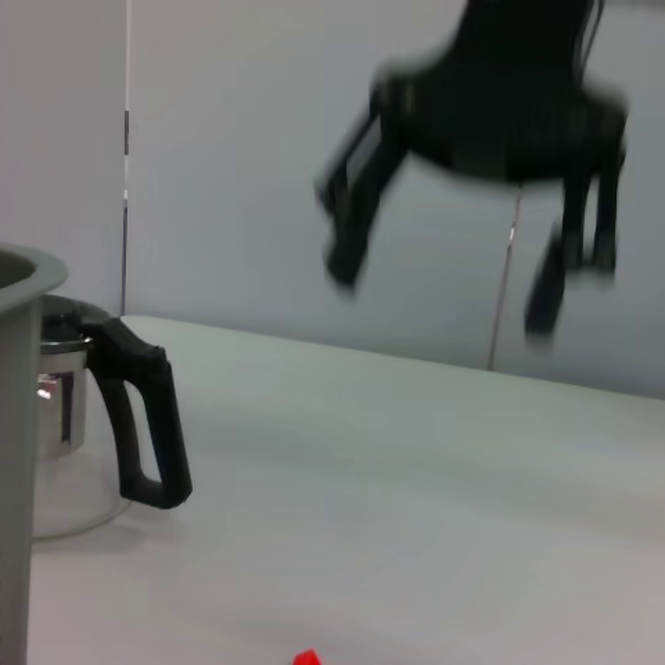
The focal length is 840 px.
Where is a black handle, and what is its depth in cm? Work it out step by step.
Location: (119, 356)
Edge pixels: (117, 319), (166, 507)
Size in pixels = sqrt((166 - 117)^2 + (507 - 319)^2) = 194 px
Physical size: about 10.9 cm
Depth = focal length * physical size / size in pixels = 840 * 10.9 / 194 = 47.2 cm
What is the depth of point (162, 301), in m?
0.884
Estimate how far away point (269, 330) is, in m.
0.879
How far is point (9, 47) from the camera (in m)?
0.626
